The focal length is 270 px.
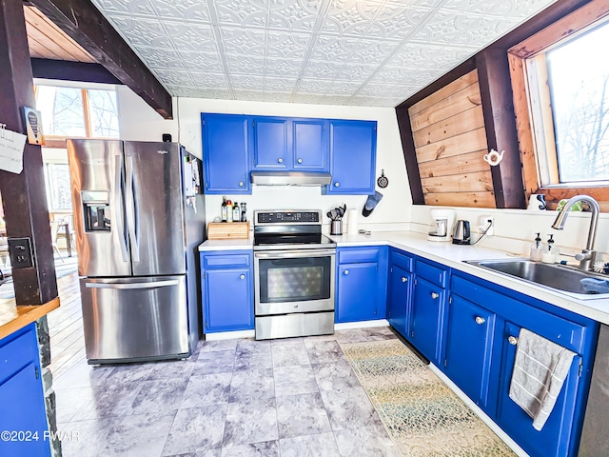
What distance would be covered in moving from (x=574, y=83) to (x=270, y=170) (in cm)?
233

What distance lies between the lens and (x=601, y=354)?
3.35 feet

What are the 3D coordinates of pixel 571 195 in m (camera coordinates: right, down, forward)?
(1.77, -0.22, 1.76)

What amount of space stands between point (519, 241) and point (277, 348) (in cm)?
215

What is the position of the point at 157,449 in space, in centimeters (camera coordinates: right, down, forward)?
(-79, 119, 143)

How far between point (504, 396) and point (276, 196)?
8.04 feet

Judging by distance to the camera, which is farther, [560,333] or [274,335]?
[274,335]

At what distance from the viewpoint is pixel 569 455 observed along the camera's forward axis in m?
1.12

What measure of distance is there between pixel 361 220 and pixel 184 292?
82.1 inches

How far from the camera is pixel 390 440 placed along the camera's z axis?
58.6 inches

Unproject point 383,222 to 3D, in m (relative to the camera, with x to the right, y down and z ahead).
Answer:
(0.97, -0.08, 3.29)

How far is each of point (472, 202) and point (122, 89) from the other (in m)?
3.64

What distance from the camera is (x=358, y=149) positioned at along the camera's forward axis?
2.91 metres

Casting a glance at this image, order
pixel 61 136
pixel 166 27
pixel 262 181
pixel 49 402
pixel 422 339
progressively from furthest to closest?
pixel 61 136 → pixel 262 181 → pixel 422 339 → pixel 166 27 → pixel 49 402

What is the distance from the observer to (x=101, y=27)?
151cm

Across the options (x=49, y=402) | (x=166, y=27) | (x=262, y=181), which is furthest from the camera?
(x=262, y=181)

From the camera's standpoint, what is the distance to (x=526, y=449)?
4.32 ft

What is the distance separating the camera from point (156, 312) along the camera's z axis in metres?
2.12

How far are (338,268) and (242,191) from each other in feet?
4.07

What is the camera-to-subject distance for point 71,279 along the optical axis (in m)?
4.26

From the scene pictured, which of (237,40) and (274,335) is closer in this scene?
(237,40)

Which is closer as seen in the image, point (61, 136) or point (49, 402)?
point (49, 402)

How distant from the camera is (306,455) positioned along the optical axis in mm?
1401
